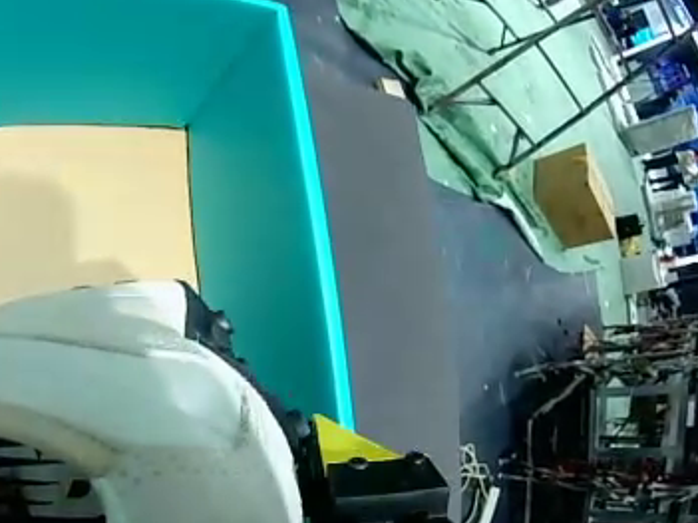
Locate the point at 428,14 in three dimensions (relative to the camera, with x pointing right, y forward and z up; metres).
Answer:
(0.522, 2.172, 1.446)

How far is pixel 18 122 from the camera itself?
0.20 meters

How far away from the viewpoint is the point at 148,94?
0.732ft

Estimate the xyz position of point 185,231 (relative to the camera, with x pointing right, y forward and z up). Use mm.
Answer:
(-110, 270, 21)

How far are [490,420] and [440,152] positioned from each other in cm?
126.2

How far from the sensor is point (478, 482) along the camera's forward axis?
165.7 cm

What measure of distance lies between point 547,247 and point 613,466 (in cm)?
144.0

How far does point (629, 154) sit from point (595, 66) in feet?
4.80

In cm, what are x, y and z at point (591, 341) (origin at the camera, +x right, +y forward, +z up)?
(188.6, 281.9, -58.6)

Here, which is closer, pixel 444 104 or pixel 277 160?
pixel 277 160

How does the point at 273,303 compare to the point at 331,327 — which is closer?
the point at 331,327

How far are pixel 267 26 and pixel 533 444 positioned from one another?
2426 millimetres

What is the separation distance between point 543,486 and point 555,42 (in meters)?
4.37

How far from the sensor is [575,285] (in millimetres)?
2795

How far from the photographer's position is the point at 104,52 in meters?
0.17

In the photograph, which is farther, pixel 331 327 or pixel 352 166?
pixel 352 166

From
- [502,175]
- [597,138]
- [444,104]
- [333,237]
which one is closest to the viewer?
[333,237]

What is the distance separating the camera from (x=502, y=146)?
2259 mm

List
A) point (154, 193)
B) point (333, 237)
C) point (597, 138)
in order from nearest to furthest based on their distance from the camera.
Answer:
1. point (154, 193)
2. point (333, 237)
3. point (597, 138)

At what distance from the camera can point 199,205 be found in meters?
0.26

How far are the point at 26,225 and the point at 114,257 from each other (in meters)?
0.06

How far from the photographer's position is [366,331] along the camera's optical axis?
371 millimetres

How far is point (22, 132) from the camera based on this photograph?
7.95 inches
